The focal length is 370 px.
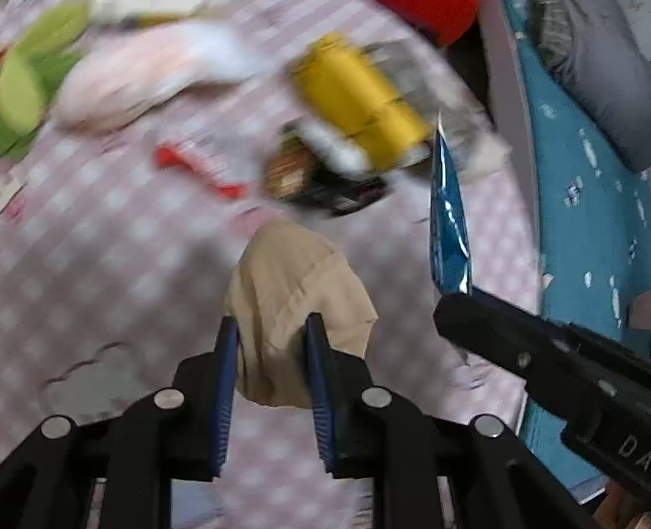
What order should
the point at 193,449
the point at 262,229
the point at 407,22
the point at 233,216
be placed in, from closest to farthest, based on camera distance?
the point at 193,449
the point at 262,229
the point at 233,216
the point at 407,22

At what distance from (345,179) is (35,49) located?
0.738ft

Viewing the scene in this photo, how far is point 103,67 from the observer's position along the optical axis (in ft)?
0.467

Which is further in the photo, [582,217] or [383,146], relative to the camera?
[582,217]

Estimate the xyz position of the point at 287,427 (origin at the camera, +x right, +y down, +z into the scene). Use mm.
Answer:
(-21, 100, 213)

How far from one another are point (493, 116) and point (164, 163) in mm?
1140

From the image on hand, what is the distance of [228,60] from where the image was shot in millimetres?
189

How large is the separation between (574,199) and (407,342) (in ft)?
3.150

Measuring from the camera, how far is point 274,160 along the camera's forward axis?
0.681 feet

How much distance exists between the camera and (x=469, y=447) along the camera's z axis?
2.78 inches

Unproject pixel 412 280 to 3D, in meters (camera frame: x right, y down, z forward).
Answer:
(0.062, 0.012, 0.262)

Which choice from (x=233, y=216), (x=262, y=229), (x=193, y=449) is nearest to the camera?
(x=193, y=449)

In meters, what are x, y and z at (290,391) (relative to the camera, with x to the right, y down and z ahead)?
(-0.011, 0.044, 0.124)

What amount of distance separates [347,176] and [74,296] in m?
0.176

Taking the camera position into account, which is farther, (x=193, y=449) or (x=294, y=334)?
(x=294, y=334)

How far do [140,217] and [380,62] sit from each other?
0.589ft

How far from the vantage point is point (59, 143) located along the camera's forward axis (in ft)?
0.573

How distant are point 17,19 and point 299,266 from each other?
28.6 cm

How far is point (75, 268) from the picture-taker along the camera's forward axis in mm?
174

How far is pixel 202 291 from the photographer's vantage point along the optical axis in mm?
203

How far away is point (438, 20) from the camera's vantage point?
1.198 m

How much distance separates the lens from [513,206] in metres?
0.322

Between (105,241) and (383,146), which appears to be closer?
(105,241)
